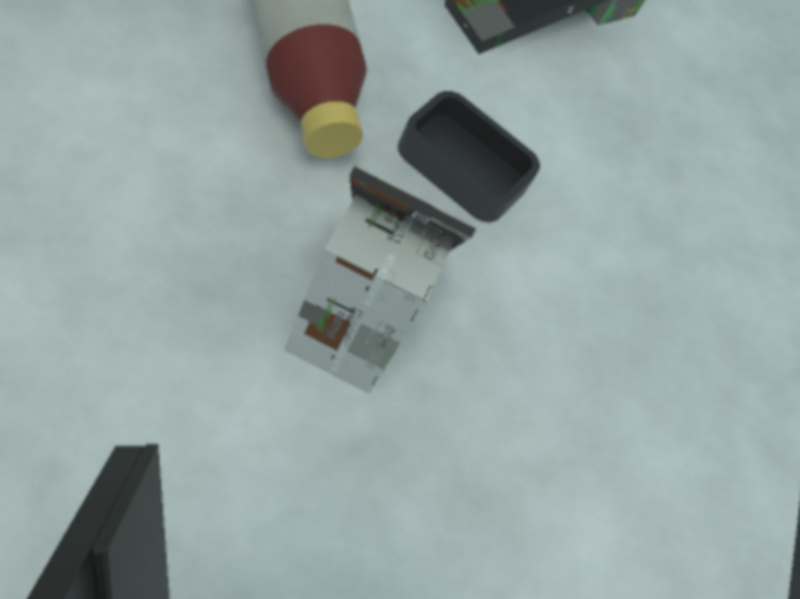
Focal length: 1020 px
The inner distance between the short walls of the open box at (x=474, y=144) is 6.2 cm.
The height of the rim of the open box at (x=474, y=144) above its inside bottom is 1.5 cm.
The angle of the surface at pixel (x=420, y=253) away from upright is 90°.
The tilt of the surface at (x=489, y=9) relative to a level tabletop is 13°.
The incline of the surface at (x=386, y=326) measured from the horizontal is 90°.
